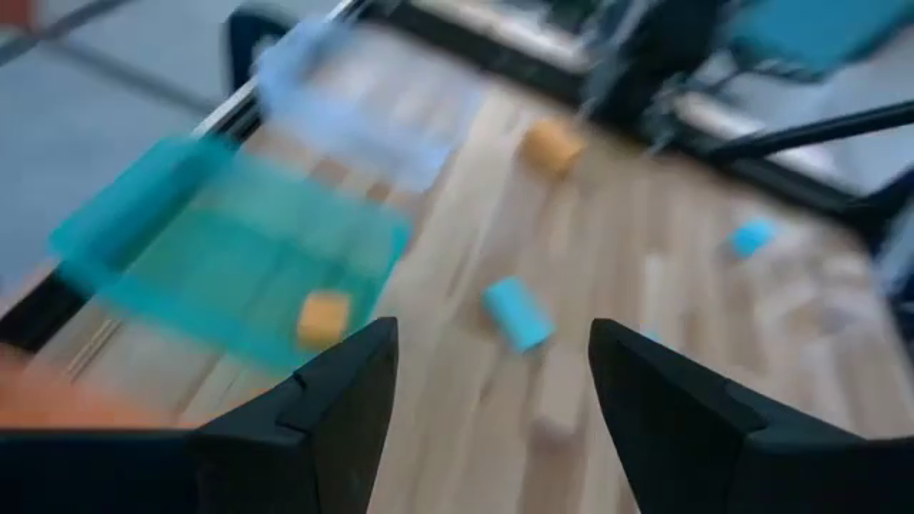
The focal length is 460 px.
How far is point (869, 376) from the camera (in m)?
0.476
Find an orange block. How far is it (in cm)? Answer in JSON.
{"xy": [322, 319], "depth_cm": 31.4}
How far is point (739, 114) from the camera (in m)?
0.596
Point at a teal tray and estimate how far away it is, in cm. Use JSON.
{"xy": [214, 236], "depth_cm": 36.2}
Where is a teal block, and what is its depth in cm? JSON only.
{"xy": [524, 321], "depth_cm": 37.9}
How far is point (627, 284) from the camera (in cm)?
45.6
